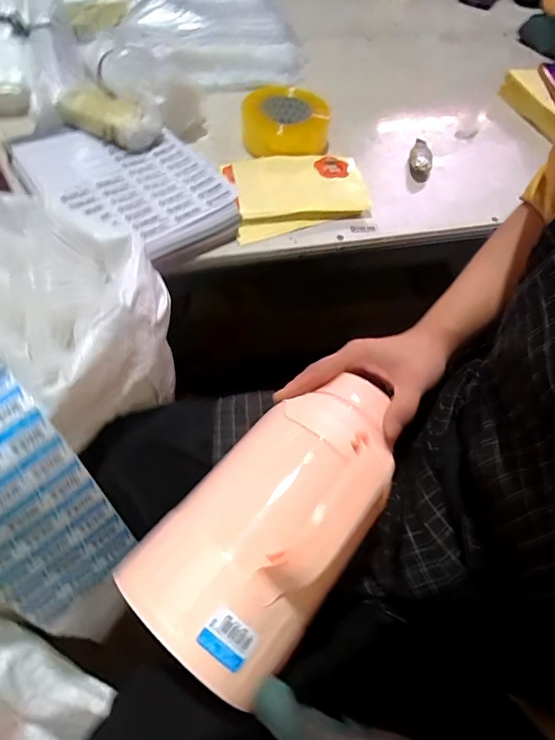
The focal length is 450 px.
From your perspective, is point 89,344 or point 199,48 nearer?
point 89,344

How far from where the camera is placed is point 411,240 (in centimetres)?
64.7

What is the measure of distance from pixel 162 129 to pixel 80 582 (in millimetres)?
594

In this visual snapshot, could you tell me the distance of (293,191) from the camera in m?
0.650

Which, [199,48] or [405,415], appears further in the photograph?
[199,48]

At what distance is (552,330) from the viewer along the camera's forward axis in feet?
0.850

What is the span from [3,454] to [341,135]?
2.242 feet

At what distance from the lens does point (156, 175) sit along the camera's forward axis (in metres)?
0.610

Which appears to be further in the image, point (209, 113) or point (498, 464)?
point (209, 113)

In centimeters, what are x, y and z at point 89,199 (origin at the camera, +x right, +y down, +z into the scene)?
(-24.6, -22.3, 58.4)

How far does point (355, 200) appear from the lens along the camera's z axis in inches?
25.67

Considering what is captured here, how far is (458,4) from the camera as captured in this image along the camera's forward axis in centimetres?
105.7

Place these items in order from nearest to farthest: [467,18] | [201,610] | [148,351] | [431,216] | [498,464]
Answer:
[201,610] → [498,464] → [148,351] → [431,216] → [467,18]

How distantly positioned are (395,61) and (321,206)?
1.669ft

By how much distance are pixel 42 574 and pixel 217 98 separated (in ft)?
2.417

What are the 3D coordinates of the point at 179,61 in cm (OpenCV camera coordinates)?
(-16.1, -50.7, 73.5)

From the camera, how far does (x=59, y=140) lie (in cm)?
64.1

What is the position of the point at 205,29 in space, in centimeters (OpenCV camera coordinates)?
(-13.1, -61.9, 81.3)

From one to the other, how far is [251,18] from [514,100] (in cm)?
51.6

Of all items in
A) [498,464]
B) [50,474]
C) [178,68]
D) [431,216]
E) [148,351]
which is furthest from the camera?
[178,68]

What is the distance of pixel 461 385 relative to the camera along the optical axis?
43.5cm

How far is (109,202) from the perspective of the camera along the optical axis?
57.8 cm

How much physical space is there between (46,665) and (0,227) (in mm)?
506
